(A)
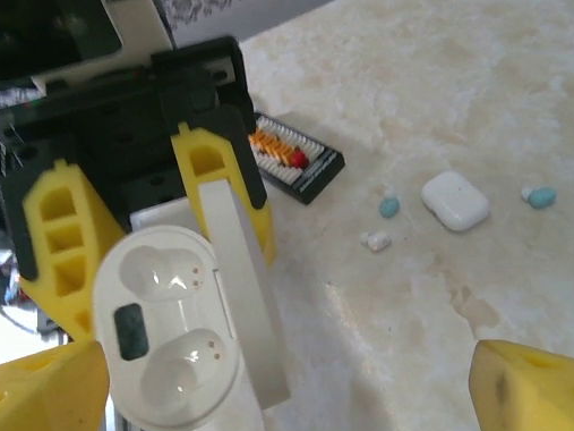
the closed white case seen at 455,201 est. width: 6 centimeters.
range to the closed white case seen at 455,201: 40 centimeters.
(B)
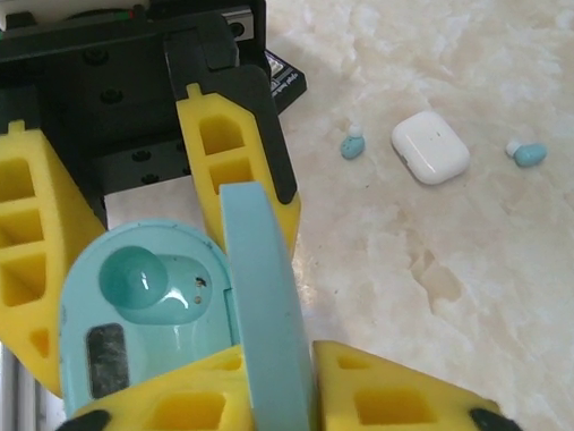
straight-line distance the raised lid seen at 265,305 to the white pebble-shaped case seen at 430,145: 30 centimeters.
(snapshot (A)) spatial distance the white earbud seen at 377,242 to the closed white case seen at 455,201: 8 centimeters.
